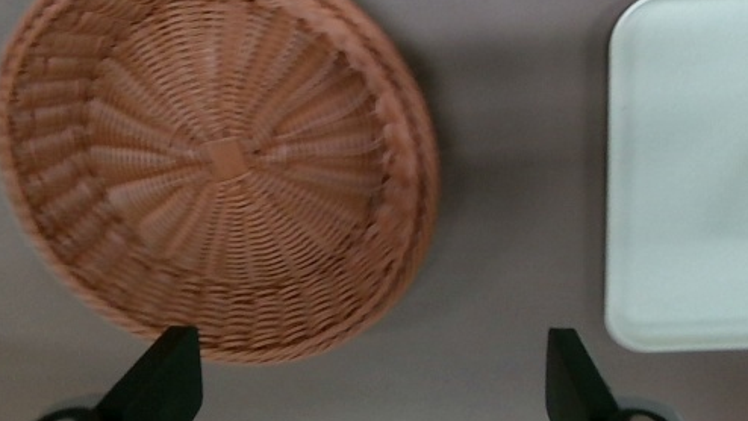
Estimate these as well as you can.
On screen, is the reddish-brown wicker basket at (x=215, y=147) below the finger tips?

No.

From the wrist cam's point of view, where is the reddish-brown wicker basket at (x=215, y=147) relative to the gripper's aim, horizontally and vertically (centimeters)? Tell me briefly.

Jog 13.4 centimetres left and 0.8 centimetres up.

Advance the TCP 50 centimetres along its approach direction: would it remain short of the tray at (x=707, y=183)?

No.

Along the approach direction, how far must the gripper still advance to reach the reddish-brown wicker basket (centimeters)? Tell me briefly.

26.2 centimetres or so.

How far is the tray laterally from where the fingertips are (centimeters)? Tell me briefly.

Maybe 21.4 centimetres right.

